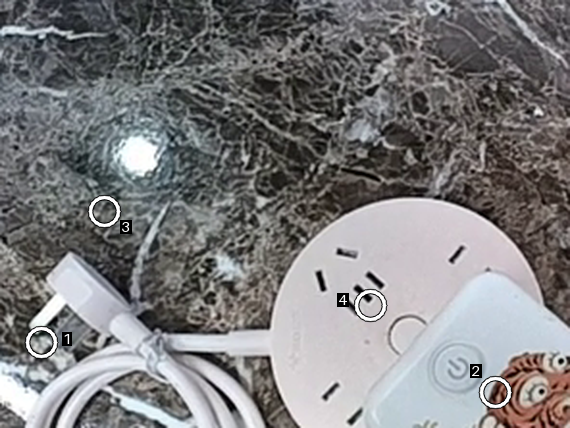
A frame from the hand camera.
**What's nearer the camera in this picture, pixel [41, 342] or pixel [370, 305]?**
Weighing pixel [41, 342] against pixel [370, 305] for camera distance, the nearer is pixel [370, 305].

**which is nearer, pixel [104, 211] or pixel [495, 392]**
Between pixel [104, 211] and pixel [495, 392], the one more in the foreground is pixel [495, 392].

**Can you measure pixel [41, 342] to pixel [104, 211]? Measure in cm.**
The vector from pixel [41, 342] to pixel [104, 211] has a length of 6.7 cm.

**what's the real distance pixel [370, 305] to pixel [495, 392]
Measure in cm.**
The actual distance between pixel [370, 305] and pixel [495, 392] is close to 7.5 cm.

